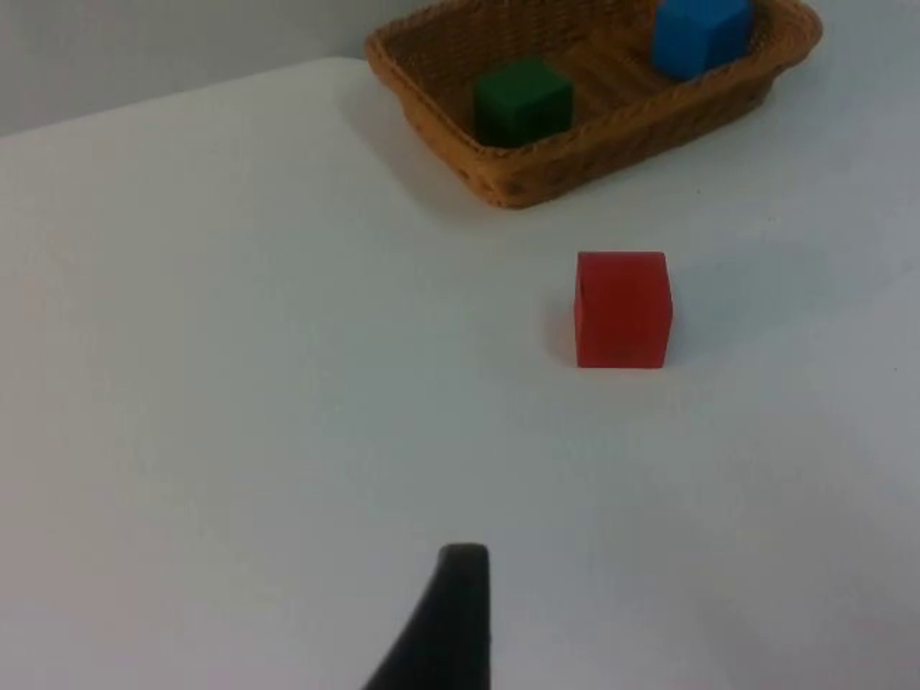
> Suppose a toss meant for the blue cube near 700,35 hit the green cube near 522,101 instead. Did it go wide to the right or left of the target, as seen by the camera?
Left.
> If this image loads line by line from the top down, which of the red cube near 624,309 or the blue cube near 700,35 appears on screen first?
The blue cube.
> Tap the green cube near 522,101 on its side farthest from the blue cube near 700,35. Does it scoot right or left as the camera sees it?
Right.
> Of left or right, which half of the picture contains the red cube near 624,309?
Right.
